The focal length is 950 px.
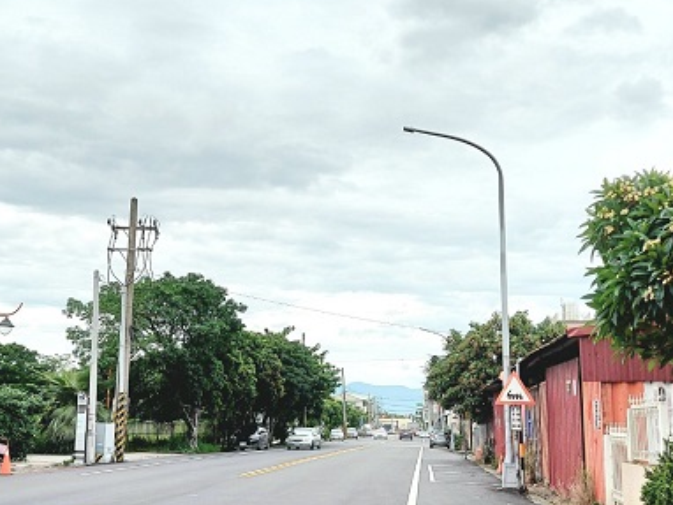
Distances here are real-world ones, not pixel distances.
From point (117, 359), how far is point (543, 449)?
92.3 feet

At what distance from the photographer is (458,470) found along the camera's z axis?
3540 cm

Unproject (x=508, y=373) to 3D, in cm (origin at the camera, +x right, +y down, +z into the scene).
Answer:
(419, 300, 2364)

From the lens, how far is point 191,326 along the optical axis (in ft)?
166

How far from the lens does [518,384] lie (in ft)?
74.7

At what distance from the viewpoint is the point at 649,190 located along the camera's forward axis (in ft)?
42.8

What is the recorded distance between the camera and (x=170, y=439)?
57997 mm

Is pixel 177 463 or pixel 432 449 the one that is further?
pixel 432 449

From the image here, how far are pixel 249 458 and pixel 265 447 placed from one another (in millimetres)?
24828

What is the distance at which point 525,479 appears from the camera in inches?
1032

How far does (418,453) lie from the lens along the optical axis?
55.5m

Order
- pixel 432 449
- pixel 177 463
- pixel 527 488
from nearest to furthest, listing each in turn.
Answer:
pixel 527 488 → pixel 177 463 → pixel 432 449

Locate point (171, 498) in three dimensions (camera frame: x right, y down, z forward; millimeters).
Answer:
(-3142, 4710, 17699)

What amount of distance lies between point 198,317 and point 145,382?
4536 mm

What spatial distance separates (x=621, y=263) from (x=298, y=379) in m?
64.4

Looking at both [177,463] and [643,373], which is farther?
[177,463]

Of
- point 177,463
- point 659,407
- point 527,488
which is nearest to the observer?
point 659,407

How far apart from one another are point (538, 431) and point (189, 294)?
26732mm

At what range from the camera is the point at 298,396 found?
76592 millimetres

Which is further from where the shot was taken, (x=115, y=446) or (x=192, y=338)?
(x=192, y=338)

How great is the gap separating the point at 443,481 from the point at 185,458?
17765 millimetres

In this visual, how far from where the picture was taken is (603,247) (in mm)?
13641

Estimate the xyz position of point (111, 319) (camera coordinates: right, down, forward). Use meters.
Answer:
(-12.27, 3.66, 50.69)
